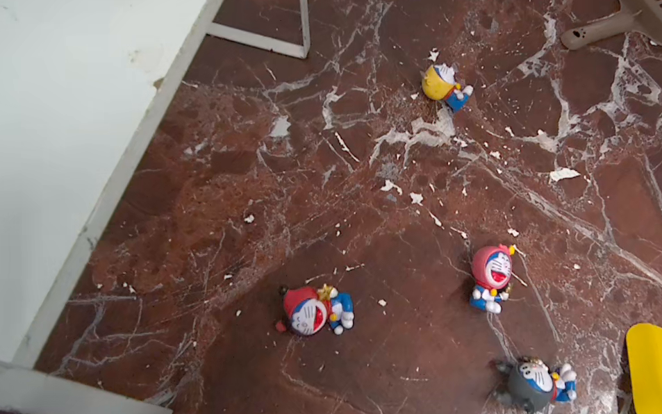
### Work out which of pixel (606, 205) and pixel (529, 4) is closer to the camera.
Pixel (606, 205).

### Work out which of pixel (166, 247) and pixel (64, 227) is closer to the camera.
Pixel (64, 227).

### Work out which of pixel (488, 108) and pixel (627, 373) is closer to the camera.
Pixel (627, 373).

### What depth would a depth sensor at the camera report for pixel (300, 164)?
38 centimetres.

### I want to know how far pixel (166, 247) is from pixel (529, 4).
40 centimetres.

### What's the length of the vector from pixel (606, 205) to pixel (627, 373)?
13 centimetres.

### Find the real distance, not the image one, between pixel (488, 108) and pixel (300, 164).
17 centimetres.

